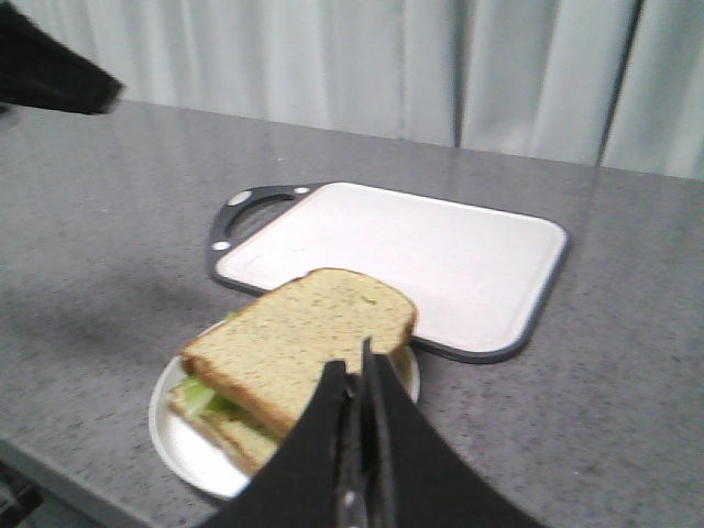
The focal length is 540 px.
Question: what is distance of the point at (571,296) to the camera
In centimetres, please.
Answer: 48.4 cm

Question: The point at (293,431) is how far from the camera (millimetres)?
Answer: 84 mm

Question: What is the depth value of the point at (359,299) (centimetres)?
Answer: 39.3 cm

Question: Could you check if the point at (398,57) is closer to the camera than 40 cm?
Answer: No

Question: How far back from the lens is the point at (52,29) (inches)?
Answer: 44.0 in

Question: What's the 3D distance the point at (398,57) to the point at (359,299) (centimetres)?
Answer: 49.9 cm

